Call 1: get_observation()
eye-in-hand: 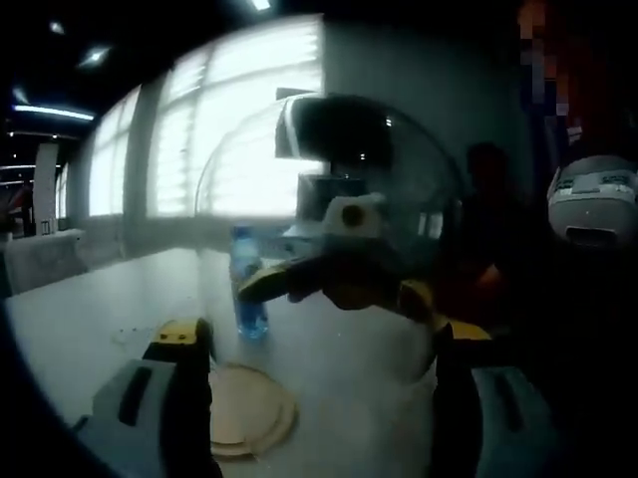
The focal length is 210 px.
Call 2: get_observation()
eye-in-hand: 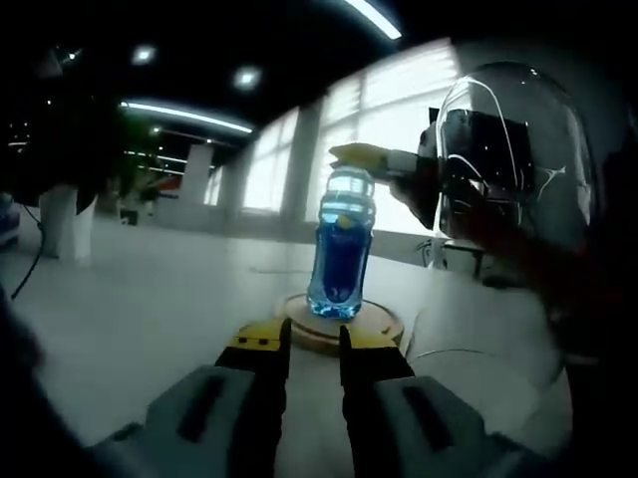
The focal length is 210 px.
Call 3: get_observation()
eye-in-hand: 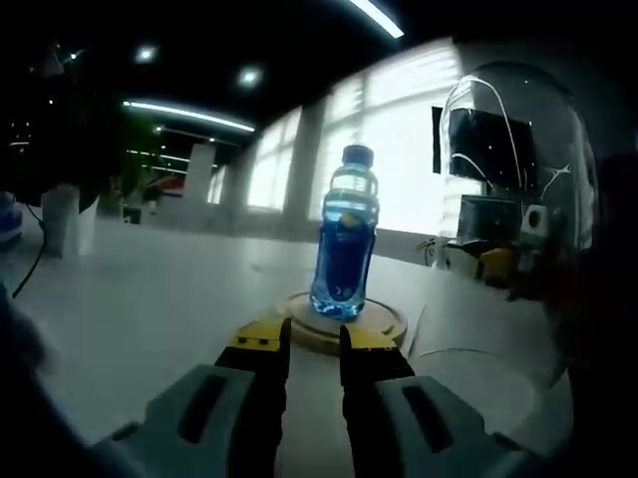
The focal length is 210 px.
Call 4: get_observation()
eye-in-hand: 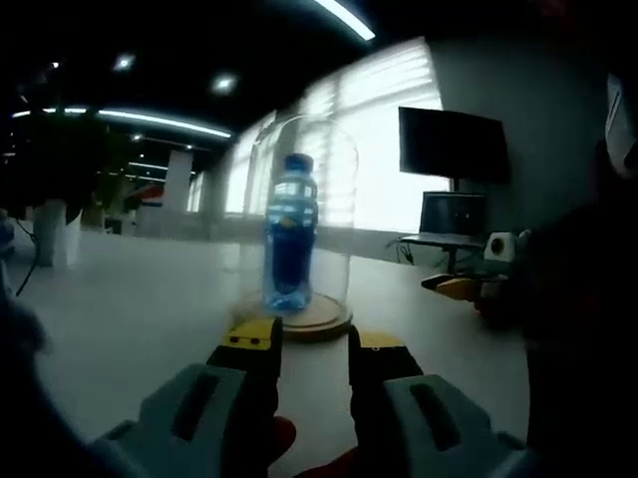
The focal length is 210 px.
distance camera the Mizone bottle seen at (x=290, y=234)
roughly 0.8 feet

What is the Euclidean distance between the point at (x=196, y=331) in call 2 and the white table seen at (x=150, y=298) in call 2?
roughly 0.3 feet

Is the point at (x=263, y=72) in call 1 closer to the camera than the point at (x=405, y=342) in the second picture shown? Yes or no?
no

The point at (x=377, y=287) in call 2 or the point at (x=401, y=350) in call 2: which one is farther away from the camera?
the point at (x=377, y=287) in call 2

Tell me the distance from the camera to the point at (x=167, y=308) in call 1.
roughly 1.3 feet

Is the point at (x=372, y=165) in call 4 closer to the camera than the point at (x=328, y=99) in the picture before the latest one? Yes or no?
yes

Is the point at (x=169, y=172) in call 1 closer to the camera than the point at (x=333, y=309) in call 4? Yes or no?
no

